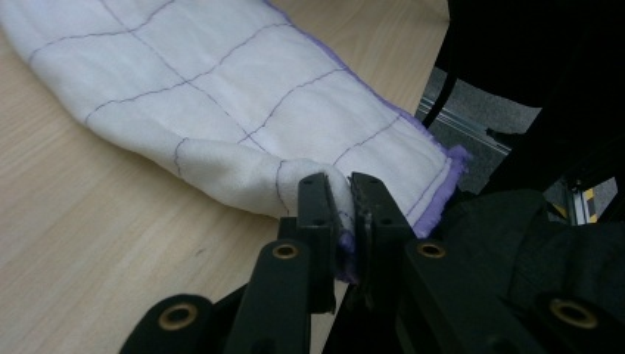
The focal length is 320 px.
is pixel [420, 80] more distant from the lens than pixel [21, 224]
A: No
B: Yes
B
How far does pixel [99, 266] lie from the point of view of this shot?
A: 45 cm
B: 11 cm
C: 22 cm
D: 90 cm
B
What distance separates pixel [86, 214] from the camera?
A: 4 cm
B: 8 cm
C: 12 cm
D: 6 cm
C
